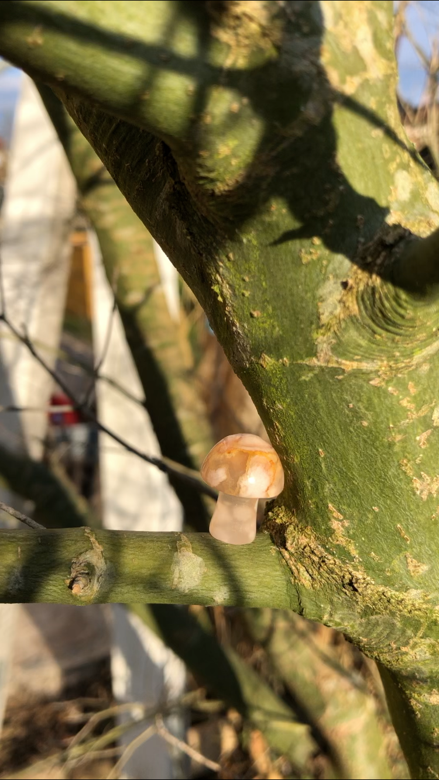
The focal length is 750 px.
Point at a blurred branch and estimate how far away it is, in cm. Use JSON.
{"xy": [140, 312], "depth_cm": 39.5}
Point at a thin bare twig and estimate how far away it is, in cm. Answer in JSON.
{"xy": [105, 343], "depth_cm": 33.8}
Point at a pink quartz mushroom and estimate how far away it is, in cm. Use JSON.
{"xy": [240, 485], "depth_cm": 20.5}
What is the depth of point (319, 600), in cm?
19.9
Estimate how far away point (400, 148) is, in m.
0.169
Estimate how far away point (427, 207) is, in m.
0.171
